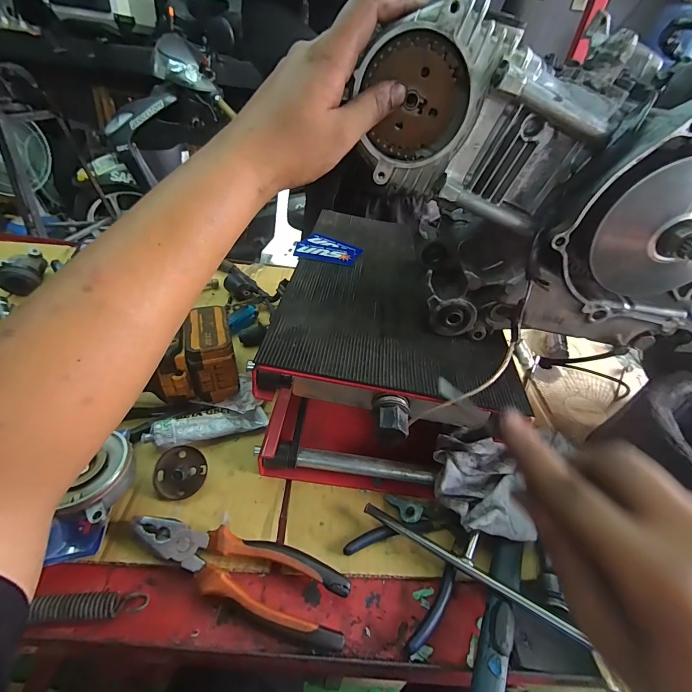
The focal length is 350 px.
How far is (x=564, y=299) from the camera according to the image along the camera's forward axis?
299 mm

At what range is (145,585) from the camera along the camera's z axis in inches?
11.93

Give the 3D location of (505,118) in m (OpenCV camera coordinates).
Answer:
(0.112, -0.160, 0.248)

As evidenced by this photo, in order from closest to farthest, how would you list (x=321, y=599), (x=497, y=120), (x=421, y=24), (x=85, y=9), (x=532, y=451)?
(x=532, y=451), (x=421, y=24), (x=497, y=120), (x=321, y=599), (x=85, y=9)

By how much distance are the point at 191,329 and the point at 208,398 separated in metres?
0.083

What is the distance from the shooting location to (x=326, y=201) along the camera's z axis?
2.049 feet

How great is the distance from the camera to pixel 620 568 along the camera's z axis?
14.2 centimetres

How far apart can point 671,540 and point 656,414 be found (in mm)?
236

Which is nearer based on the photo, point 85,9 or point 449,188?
point 449,188

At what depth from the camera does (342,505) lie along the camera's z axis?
0.362 meters

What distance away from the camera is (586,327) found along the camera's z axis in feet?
1.040

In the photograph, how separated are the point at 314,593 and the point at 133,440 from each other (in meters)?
0.243

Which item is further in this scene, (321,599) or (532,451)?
(321,599)

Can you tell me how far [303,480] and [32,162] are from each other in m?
2.620

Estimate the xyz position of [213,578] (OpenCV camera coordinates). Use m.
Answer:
(-0.107, 0.189, 0.288)

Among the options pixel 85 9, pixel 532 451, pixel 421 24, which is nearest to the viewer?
pixel 532 451

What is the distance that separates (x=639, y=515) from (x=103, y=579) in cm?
38.6

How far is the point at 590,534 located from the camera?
0.502 feet

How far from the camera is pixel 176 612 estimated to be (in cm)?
28.2

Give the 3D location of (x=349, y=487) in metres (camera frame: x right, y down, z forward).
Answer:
(0.004, 0.151, 0.380)

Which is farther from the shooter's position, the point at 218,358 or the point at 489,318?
the point at 218,358

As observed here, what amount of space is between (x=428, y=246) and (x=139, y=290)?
321 mm

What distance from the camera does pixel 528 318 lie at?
1.033 feet
